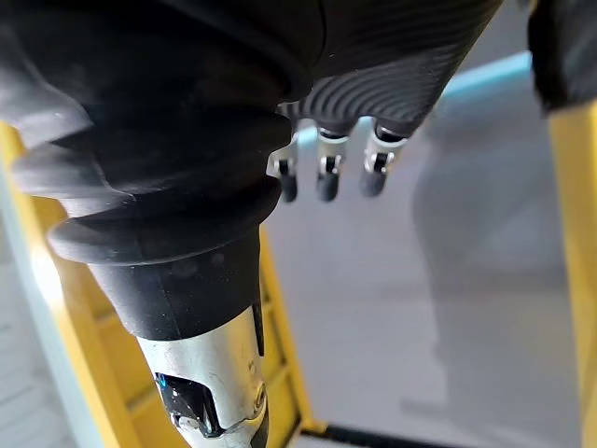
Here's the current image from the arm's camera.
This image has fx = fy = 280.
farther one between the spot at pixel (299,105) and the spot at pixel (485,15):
The spot at pixel (299,105).
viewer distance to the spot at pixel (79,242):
6.0 cm.
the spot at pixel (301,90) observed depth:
6.7 cm.
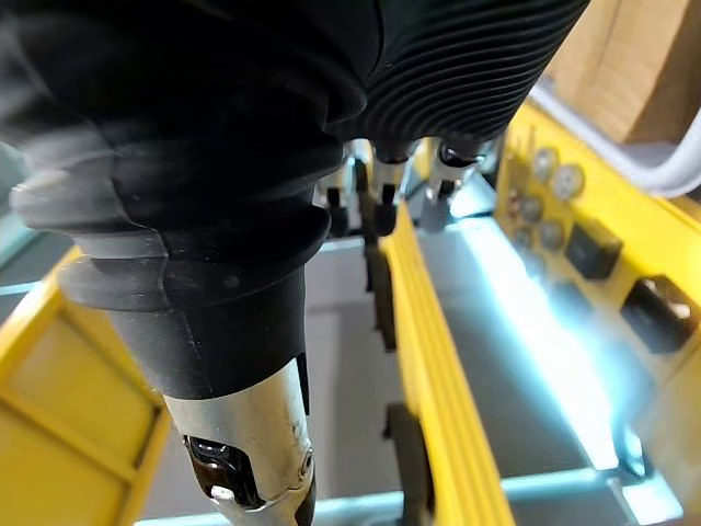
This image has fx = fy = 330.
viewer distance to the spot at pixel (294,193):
6.4 cm.
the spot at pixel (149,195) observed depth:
5.1 cm.
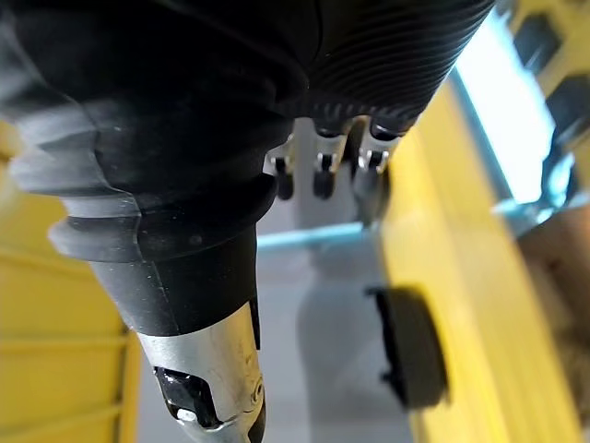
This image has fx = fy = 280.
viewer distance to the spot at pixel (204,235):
6.1 cm.
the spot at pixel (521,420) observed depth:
12.8 cm.
